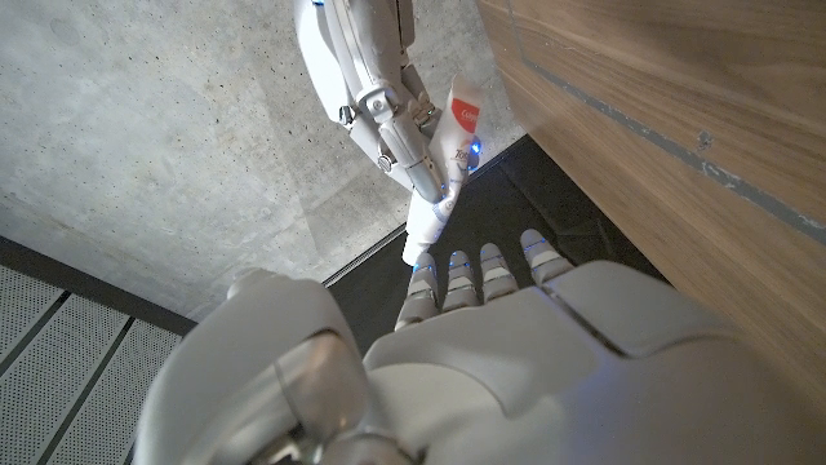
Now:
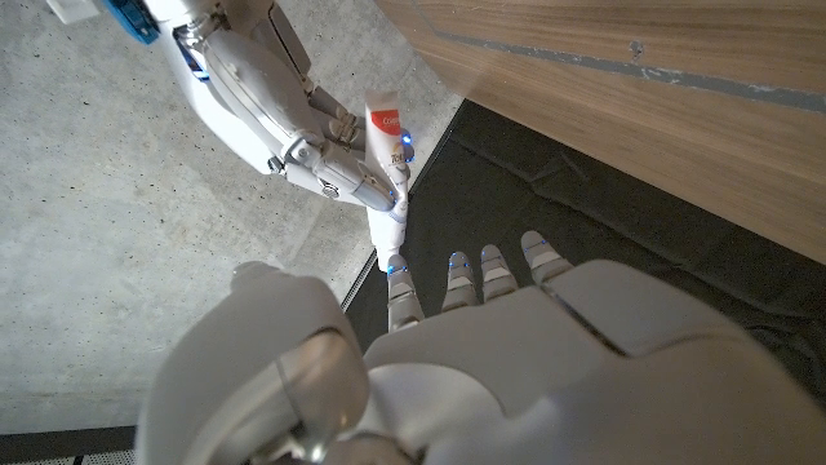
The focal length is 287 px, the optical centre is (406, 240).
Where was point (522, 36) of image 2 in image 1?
[601, 90]
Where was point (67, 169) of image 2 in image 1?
[159, 40]
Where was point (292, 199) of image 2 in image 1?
[335, 154]
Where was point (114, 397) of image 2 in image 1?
[116, 255]
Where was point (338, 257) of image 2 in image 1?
[354, 226]
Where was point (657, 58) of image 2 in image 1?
[721, 157]
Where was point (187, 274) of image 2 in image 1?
[219, 178]
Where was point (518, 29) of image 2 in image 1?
[600, 82]
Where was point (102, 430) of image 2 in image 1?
[95, 280]
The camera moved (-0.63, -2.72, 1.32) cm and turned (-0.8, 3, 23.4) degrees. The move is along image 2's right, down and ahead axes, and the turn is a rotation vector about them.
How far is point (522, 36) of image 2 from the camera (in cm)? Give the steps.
In image 1: (601, 90)
Lens distortion: small, but non-square pixels can throw off triangulation
Depth by eye ≈ 37.7 cm
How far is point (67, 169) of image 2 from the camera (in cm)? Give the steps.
In image 1: (159, 40)
Lens distortion: small, but non-square pixels can throw off triangulation
Depth by eye ≈ 64.0 cm
